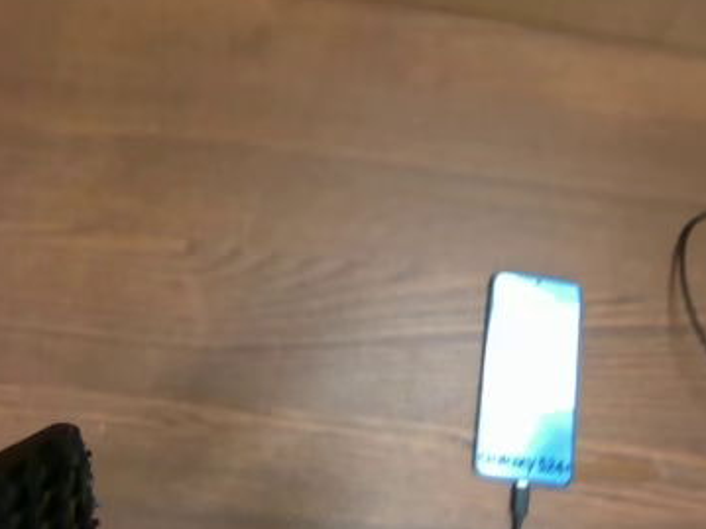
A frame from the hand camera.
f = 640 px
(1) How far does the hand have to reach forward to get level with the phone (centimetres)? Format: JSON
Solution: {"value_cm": 33.4}
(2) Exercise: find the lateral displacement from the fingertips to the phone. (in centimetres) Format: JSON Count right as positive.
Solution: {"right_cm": 10.3}
